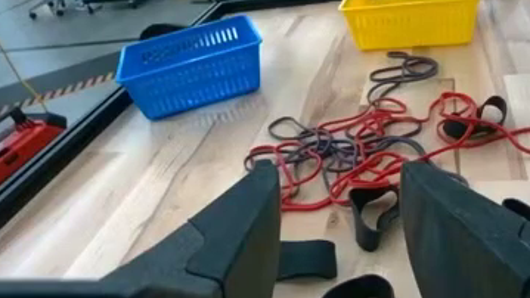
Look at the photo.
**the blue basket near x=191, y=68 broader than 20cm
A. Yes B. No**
B

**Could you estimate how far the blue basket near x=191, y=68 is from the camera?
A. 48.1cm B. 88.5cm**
A

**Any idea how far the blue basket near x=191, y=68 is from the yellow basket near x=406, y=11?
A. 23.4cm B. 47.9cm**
A

